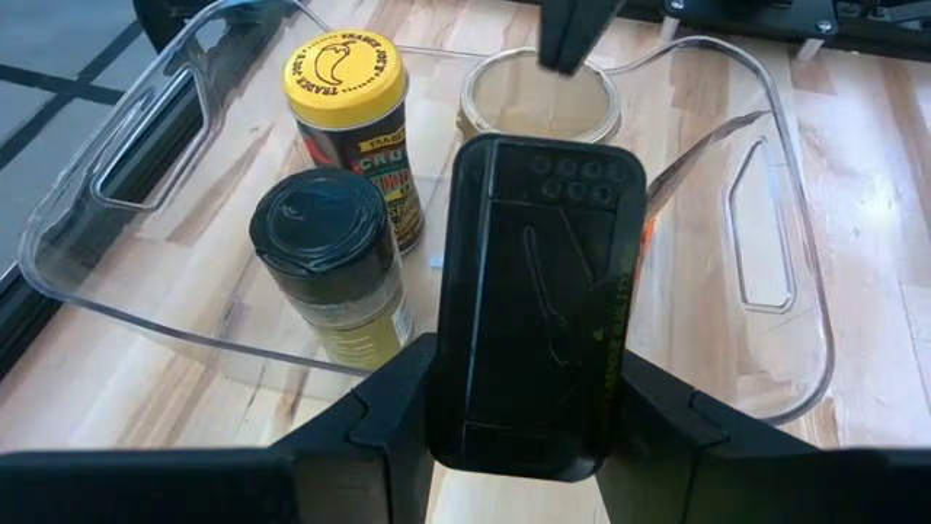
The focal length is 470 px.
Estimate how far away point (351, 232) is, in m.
0.150
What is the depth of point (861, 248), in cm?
27.5
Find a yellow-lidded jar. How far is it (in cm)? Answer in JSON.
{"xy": [344, 70], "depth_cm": 18.3}
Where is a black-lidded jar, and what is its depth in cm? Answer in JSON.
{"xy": [322, 235], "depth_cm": 14.9}
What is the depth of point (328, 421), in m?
0.065
